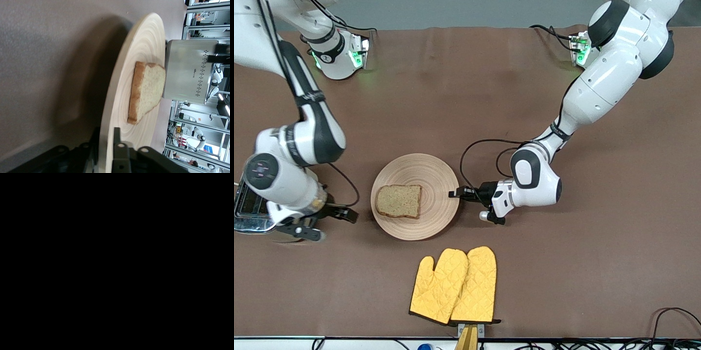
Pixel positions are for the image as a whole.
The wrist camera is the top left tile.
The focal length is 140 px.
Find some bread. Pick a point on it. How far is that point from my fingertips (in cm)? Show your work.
Where the fingertips would meet: pixel (107, 140), depth: about 16.4 cm
Bread: pixel (149, 90), depth: about 24.3 cm
Ahead = object depth - fingertip depth = 24.3 - 16.4 = 7.9 cm
Right of the fingertips: about 6.8 cm
Down from the fingertips: about -5.8 cm
Total distance = sqrt(ahead^2 + right^2 + down^2) = sqrt(7.9^2 + 6.8^2 + (-5.8)^2) = 11.9 cm
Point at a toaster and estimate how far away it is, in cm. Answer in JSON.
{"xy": [188, 72], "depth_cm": 47.4}
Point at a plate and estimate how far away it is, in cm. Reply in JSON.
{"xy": [143, 54], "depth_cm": 23.4}
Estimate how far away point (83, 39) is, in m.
0.152
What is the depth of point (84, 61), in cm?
16.0
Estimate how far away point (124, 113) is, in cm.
20.5
